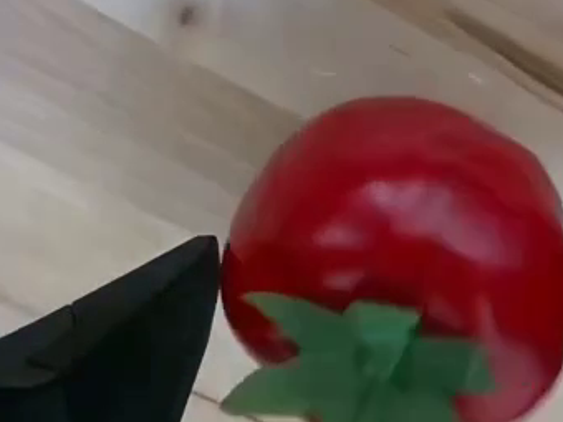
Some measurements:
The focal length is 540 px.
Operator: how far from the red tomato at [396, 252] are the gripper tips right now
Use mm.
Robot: Around 26 millimeters to the red tomato at [396, 252].
